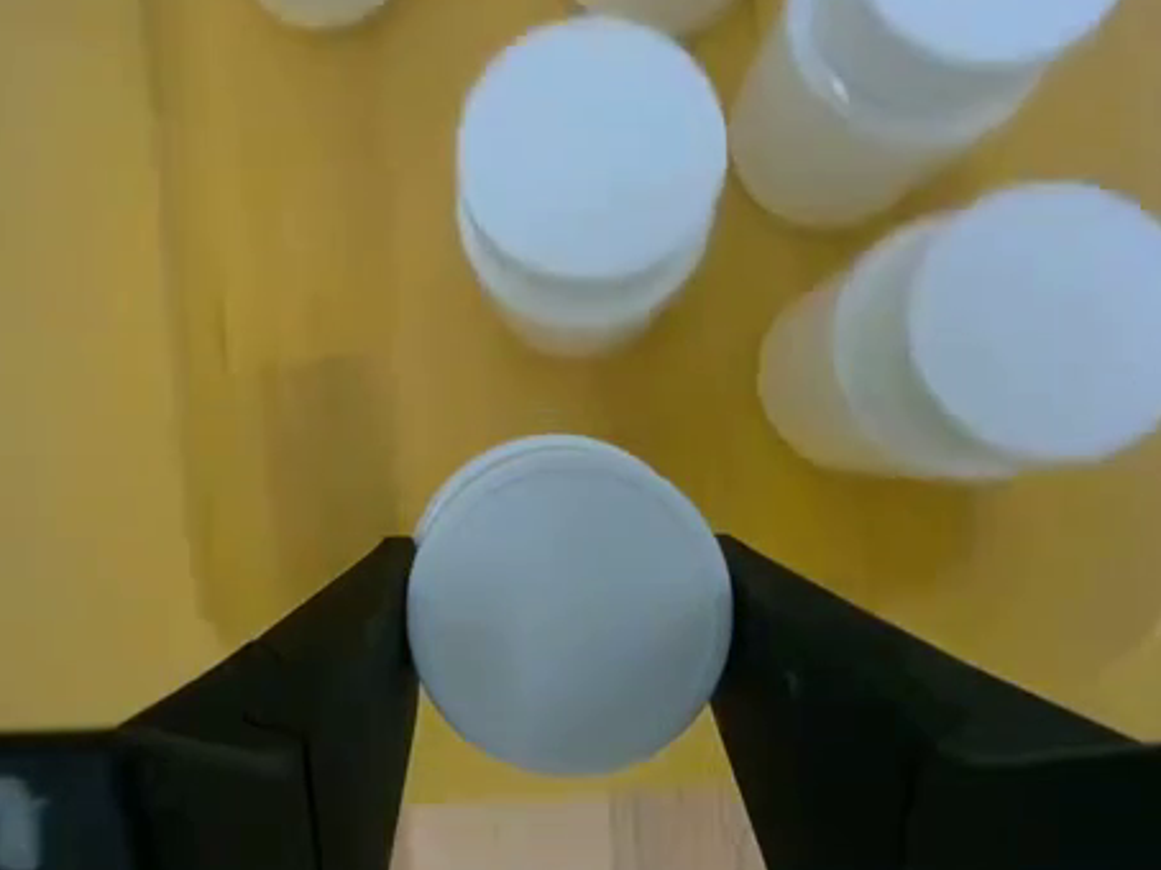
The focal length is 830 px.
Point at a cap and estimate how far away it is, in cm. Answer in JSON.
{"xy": [568, 589], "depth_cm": 8.7}
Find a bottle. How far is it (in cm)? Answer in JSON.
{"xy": [983, 362], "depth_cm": 10.1}
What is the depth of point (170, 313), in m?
0.187
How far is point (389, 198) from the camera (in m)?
0.183
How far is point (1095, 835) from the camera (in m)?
0.044
